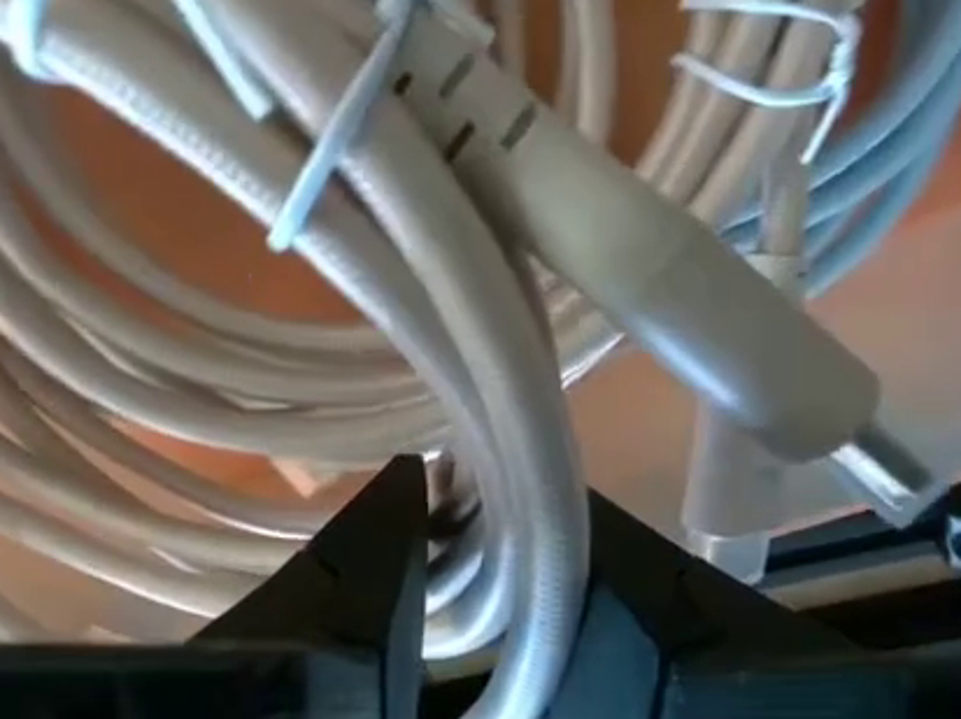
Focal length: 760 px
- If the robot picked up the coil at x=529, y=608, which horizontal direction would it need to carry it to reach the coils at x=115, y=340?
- left
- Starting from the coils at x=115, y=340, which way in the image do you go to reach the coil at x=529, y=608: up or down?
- down
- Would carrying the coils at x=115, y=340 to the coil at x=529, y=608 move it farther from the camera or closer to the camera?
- closer
